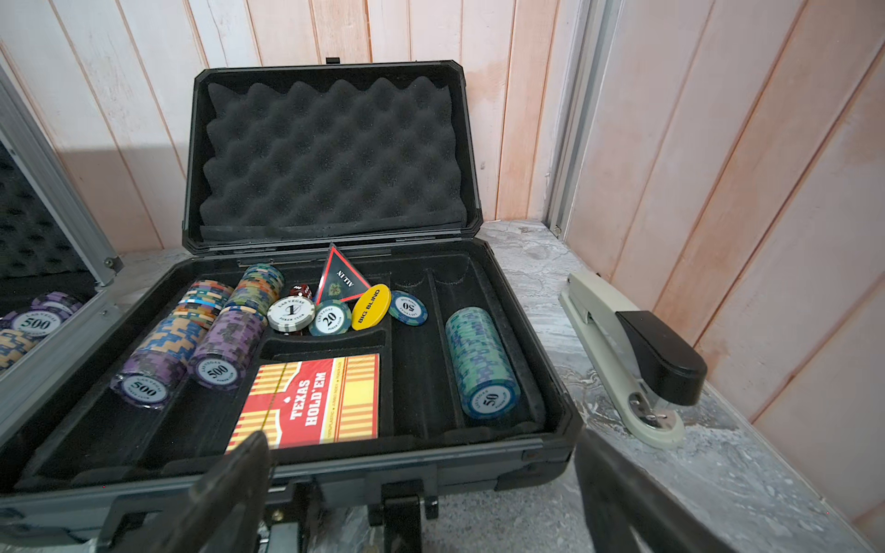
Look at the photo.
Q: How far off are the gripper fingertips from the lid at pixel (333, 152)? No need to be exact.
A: ~36cm.
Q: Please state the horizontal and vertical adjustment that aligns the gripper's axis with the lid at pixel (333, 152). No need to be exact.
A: Left 12cm; up 4cm.
